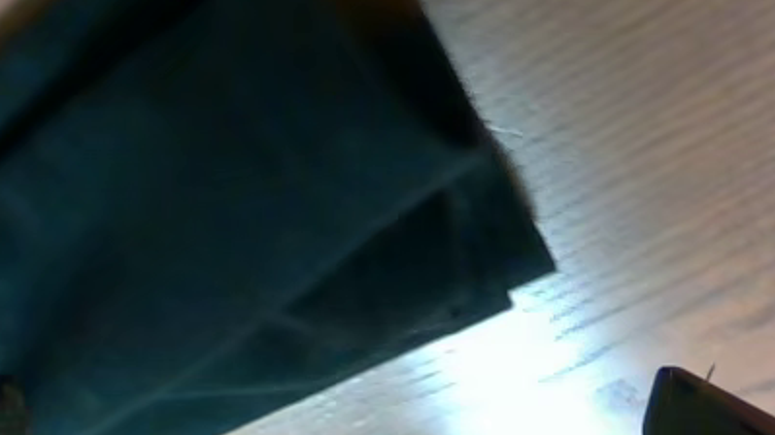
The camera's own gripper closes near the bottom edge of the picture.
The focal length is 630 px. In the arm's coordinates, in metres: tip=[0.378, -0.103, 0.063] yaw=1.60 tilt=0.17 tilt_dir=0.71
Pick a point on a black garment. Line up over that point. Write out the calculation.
Black garment: at (191, 214)
Going straight down, the gripper lands at: (299, 173)
Offset right in the picture ~ -0.025 m
Offset up in the picture ~ 0.000 m
Picture right, in the arm's axes = (cos(yaw), sin(yaw)) = (cos(1.60), sin(1.60)) = (-0.029, 1.000)
Picture up, in the arm's axes = (-sin(yaw), cos(yaw)) = (-1.000, -0.029)
Move = offset right * picture right + offset up * picture up = -0.025 * (-0.029, 1.000) + 0.000 * (-1.000, -0.029) = (0.001, -0.025) m
Goal = tip + move = (0.378, -0.103) + (0.001, -0.025) = (0.379, -0.128) m
Distance to move = sqrt(0.001**2 + (-0.025)**2) = 0.025 m
Already lined up (within 0.02 m)? 0.025 >= 0.02, so no
